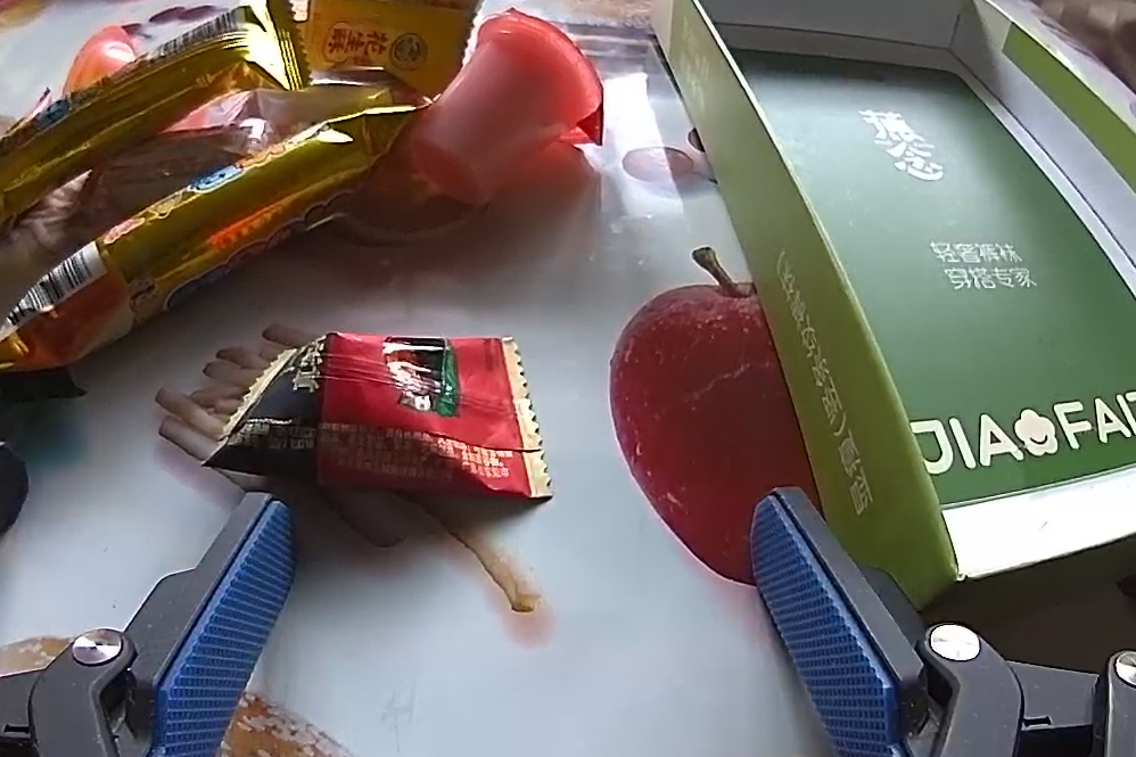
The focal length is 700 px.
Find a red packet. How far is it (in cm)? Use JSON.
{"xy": [408, 417], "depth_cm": 12.3}
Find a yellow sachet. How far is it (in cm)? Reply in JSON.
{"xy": [385, 30], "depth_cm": 19.8}
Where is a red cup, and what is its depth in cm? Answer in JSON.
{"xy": [510, 98], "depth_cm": 17.3}
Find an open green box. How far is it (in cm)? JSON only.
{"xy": [977, 246], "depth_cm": 16.8}
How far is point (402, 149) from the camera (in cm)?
17.3
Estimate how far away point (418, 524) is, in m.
0.123
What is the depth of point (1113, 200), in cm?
16.9
